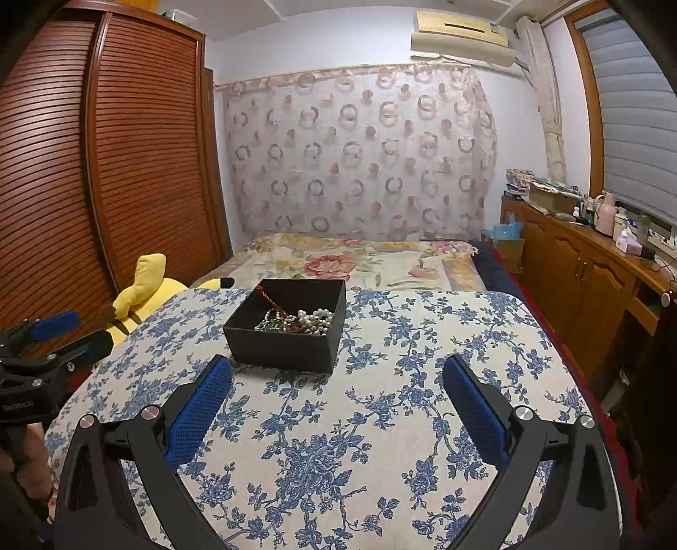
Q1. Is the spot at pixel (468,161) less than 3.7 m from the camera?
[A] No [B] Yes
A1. B

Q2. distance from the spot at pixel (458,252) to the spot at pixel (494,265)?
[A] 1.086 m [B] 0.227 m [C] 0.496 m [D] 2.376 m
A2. B

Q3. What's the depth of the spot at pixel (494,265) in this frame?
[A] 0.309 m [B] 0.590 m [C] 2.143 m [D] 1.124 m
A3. D

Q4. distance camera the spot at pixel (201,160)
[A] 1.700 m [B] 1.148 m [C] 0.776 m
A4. B

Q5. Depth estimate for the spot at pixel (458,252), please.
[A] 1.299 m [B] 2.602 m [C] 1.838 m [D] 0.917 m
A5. A

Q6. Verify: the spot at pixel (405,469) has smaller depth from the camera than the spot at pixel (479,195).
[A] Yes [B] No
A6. A

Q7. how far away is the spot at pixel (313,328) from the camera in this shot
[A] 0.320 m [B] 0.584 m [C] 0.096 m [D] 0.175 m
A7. A

